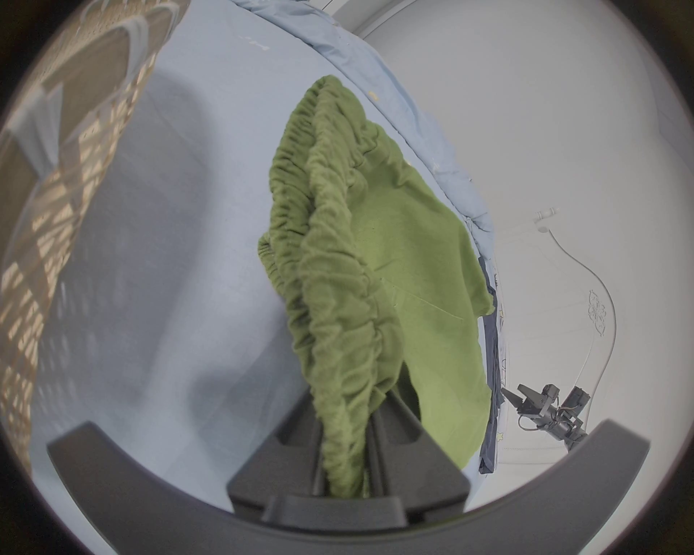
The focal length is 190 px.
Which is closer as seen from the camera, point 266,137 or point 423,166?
point 266,137

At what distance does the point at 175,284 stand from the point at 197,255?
17 millimetres

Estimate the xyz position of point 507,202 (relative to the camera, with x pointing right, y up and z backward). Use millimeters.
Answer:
(1203, 559, -1068)

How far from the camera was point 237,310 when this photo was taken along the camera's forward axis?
81 millimetres

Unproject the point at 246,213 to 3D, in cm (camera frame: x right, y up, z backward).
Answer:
(-5.6, 3.6, -9.3)

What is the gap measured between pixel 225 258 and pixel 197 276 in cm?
1.6

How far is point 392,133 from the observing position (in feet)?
1.058

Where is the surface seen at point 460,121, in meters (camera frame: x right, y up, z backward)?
(0.789, 1.075, -0.923)

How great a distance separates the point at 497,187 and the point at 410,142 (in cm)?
143.1

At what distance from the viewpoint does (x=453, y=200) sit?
1.752ft

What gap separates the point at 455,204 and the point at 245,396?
0.705 meters

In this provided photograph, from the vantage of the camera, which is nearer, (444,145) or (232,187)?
(232,187)

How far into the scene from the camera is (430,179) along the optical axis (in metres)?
0.423

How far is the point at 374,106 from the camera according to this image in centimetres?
31.4

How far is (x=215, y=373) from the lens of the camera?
6.7 centimetres

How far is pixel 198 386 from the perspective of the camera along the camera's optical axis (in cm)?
6.0

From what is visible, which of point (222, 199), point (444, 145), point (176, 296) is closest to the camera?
point (176, 296)

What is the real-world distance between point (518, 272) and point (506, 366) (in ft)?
1.771

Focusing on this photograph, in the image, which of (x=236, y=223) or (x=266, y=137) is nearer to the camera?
(x=236, y=223)

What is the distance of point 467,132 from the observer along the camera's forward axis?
0.973 m

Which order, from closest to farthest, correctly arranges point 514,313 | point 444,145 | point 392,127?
point 392,127 → point 444,145 → point 514,313

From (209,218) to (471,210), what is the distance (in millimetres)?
792

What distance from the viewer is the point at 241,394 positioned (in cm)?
7.2
